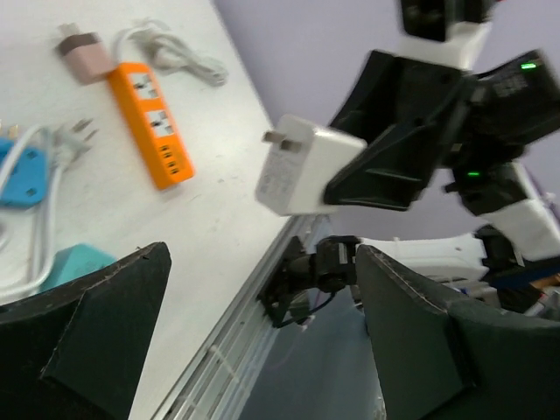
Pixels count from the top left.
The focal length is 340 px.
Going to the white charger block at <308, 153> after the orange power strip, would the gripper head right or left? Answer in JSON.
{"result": "right"}
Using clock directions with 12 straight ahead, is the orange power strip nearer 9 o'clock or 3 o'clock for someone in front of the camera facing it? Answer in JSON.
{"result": "3 o'clock"}
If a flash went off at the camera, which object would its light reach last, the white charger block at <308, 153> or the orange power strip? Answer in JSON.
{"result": "the orange power strip"}
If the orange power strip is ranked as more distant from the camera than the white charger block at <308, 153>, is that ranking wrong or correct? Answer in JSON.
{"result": "correct"}
